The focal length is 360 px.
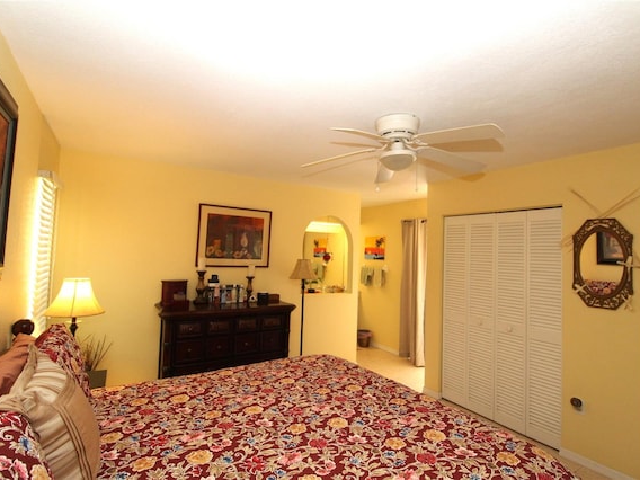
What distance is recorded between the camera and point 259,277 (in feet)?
14.1

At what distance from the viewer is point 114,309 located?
3531mm

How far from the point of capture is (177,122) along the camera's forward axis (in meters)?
2.52

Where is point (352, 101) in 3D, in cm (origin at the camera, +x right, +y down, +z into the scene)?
(18, -78, 204)

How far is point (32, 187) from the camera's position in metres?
2.19

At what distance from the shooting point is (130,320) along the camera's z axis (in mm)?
3587

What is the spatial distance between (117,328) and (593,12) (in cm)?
407

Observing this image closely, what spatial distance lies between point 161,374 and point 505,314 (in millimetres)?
3332

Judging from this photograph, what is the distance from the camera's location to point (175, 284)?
3.66 m

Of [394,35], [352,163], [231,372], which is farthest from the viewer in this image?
[352,163]

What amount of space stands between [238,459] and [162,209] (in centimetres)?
290

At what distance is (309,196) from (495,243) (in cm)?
226

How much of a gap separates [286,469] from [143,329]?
2.76 metres

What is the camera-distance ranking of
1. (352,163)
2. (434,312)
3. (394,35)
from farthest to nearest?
(434,312) → (352,163) → (394,35)

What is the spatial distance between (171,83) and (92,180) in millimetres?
2062

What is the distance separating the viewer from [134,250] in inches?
143

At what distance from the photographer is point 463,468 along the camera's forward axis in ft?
4.70

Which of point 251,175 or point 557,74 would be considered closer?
point 557,74

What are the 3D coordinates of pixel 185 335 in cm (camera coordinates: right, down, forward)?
(-124, 88, 335)

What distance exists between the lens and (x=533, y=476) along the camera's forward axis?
141cm

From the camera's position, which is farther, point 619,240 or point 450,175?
point 450,175

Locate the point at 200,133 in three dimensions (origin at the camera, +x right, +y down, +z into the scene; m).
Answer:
(-0.91, -0.81, 2.75)
